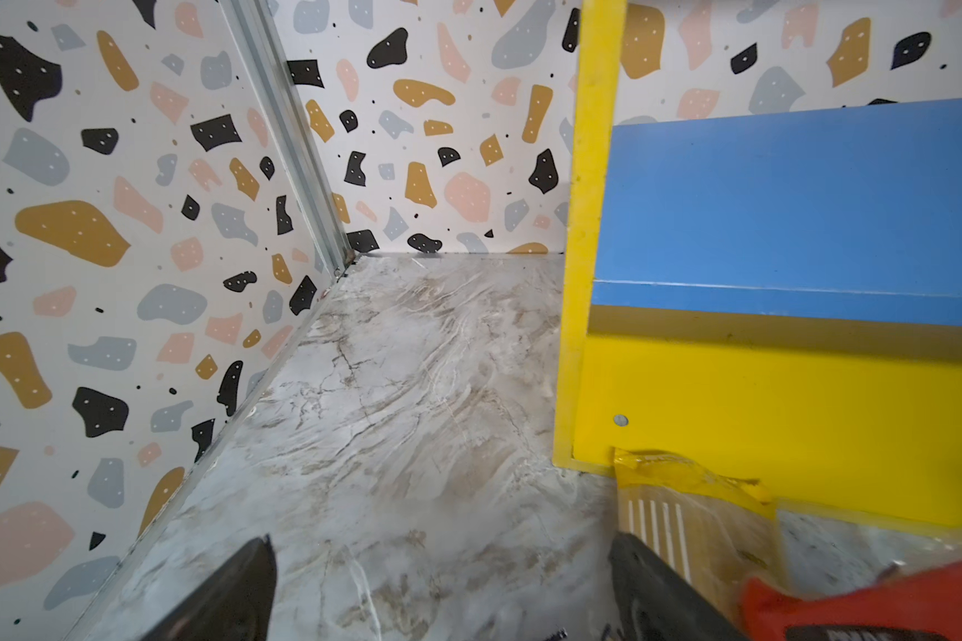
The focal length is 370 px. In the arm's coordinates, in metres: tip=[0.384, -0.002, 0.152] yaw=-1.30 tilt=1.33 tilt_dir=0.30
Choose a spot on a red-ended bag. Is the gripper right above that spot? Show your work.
Red-ended bag: pixel (808, 634)
Going straight down, the gripper lands: below the picture
Gap right in the picture: about 0.122 m
Gap up in the picture: about -0.002 m
Picture right, in the arm's axes = (cos(yaw), sin(yaw)) = (cos(-1.30), sin(-1.30)) = (0.267, -0.964)
Picture up, in the arm's axes = (-sin(yaw), cos(yaw)) = (0.964, 0.267)
Move = gap right * picture right + gap up * picture up = 0.122 * (0.267, -0.964) + (-0.002) * (0.964, 0.267) = (0.031, -0.118) m
Goal = tip + move = (0.384, -0.002) + (0.031, -0.118) = (0.415, -0.120) m
Distance to move = sqrt(0.031^2 + (-0.118)^2) = 0.122 m
Lined up (within 0.02 m)? 0.122 >= 0.02, so no
